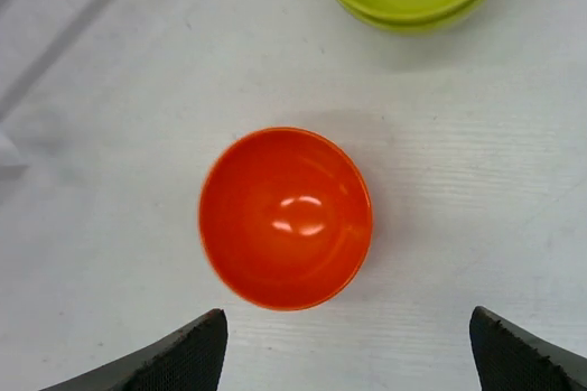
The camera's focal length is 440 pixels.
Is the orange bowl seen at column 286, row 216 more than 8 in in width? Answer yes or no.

no

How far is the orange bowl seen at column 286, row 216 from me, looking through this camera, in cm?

30.6

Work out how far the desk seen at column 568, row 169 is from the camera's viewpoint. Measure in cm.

28.5

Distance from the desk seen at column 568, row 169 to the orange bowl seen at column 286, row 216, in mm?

190

